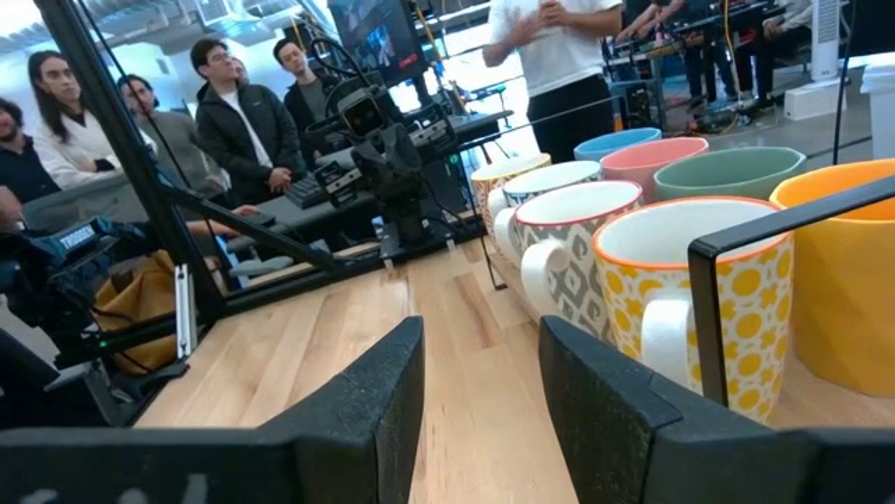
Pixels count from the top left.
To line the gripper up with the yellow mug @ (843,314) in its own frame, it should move 0.18 m to the right and 0.05 m down.
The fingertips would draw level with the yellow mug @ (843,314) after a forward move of 0.09 m.
